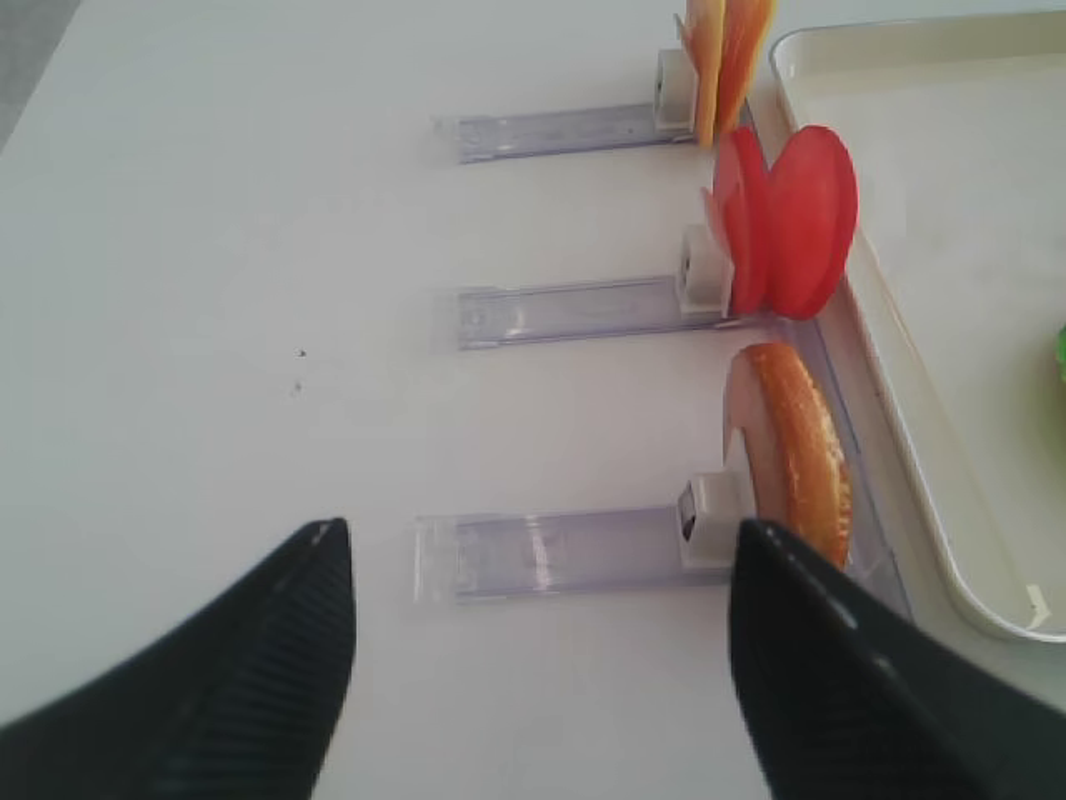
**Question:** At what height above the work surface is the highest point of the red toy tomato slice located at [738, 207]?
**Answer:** ~81mm.

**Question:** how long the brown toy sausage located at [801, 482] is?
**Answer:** ~75mm.

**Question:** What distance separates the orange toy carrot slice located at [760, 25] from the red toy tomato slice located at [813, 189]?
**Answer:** ~115mm.

